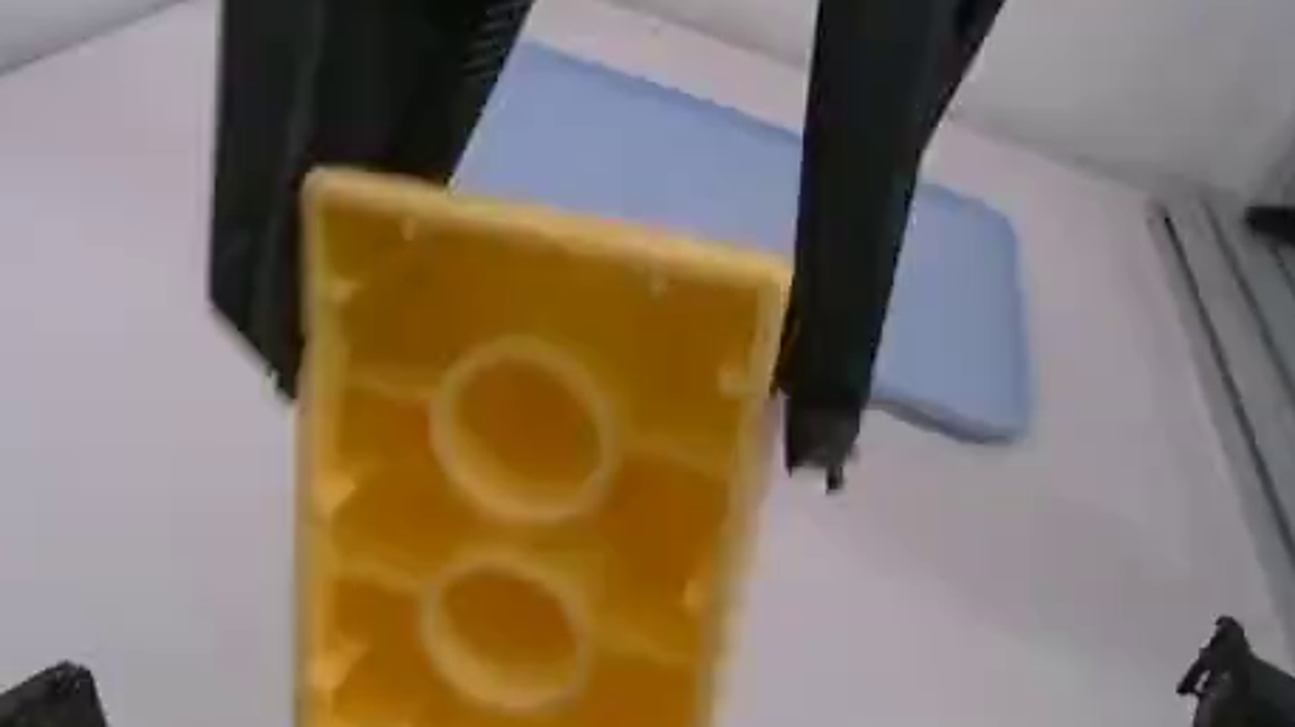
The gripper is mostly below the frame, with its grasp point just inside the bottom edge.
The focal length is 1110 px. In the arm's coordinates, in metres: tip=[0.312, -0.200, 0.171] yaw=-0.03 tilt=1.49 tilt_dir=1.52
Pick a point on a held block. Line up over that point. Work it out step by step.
Held block: at (521, 510)
Spot straight below the gripper: (652, 720)
Offset right in the picture ≈ -0.015 m
Offset up in the picture ≈ -0.003 m
Picture right, in the arm's axes = (cos(yaw), sin(yaw)) = (cos(-0.03), sin(-0.03)) = (1.000, -0.030)
Picture up, in the arm's axes = (-sin(yaw), cos(yaw)) = (0.030, 1.000)
Move = offset right × picture right + offset up × picture up = -0.015 × (1.000, -0.030) + (-0.003) × (0.030, 1.000) = (-0.015, -0.003) m
Goal = tip + move = (0.312, -0.200) + (-0.015, -0.003) = (0.297, -0.203) m
Distance to move = √((-0.015)² + (-0.003)²) = 0.015 m
Lined up before moving (within 0.02 m)? 0.015 < 0.02, so yes
